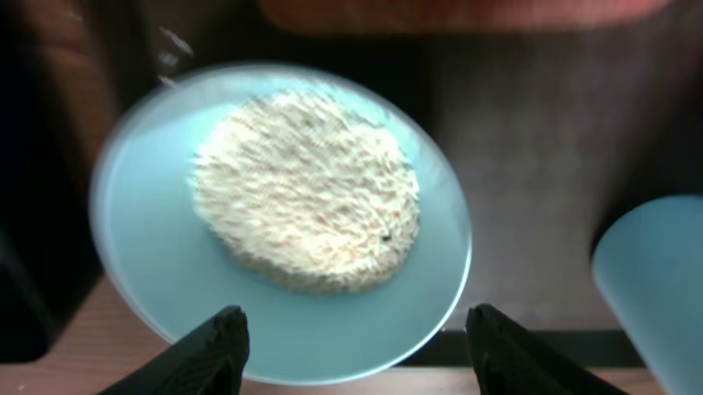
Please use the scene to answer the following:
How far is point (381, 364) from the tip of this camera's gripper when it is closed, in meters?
0.053

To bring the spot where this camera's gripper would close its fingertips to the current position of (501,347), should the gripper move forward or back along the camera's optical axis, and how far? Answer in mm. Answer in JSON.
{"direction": "back", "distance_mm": 19}

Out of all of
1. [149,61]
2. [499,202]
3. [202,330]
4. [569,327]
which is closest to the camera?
[202,330]

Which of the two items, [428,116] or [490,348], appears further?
[428,116]

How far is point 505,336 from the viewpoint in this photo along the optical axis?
7.4 cm

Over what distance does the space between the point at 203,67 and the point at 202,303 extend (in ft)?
0.297

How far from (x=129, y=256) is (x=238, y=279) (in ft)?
0.154

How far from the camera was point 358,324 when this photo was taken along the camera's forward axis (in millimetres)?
153

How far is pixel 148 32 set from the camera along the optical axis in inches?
5.12

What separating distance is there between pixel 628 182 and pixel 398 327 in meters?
0.114

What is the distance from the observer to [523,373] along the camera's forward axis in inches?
2.65

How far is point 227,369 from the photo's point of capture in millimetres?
83

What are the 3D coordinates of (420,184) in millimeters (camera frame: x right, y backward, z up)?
(26, -143, 5)

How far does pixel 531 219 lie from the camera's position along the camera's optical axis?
158mm

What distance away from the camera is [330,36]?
0.420 feet

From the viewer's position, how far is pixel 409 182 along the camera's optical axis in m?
0.144

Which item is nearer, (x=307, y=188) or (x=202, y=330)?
(x=202, y=330)

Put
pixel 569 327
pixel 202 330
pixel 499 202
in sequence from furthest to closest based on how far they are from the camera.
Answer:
1. pixel 569 327
2. pixel 499 202
3. pixel 202 330

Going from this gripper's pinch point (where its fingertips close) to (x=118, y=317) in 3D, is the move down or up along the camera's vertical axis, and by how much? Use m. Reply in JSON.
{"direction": "down", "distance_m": 0.032}

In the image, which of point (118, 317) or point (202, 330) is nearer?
point (202, 330)

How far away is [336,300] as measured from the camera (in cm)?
16.5

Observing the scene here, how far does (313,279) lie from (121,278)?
7.5 centimetres

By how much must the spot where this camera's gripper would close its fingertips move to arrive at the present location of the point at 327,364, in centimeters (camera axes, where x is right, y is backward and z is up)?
(-1.0, -4.6, -3.3)

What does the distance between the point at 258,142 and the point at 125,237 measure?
0.183ft

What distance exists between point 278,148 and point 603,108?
4.98 inches

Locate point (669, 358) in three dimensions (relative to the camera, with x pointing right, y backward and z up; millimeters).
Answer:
(102, -114, -52)

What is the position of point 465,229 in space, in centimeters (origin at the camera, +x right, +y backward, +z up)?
(3.9, -12.5, -1.1)
